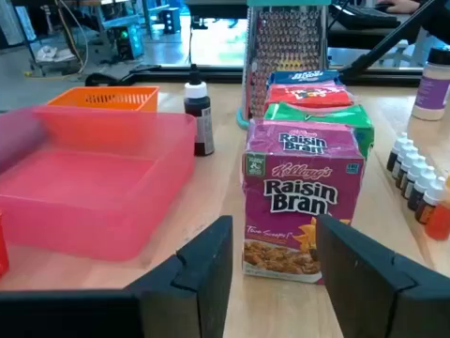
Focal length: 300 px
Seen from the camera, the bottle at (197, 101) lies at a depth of 37.5 centimeters.
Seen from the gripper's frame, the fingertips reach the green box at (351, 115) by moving 6.7 centimeters right, 1.8 centimeters up and 12.5 centimeters forward.
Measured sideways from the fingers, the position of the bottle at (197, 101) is 6.9 centimeters left.
